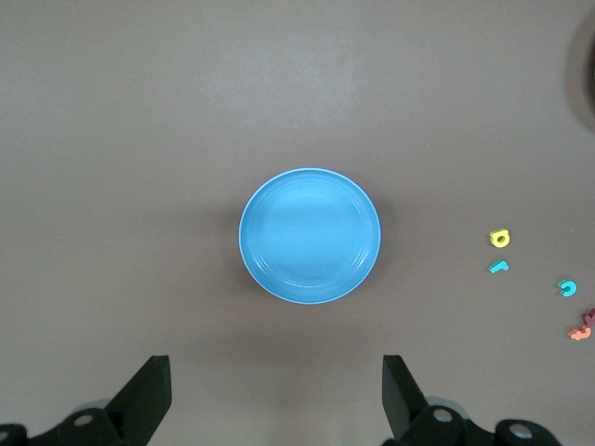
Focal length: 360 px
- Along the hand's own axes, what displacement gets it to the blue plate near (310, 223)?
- right by 25 millimeters, up by 36 millimeters, forward by 359 millimeters
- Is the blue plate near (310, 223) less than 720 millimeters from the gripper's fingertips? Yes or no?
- yes
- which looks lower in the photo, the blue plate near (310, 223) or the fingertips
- the fingertips
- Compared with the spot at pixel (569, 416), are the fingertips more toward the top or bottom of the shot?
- top
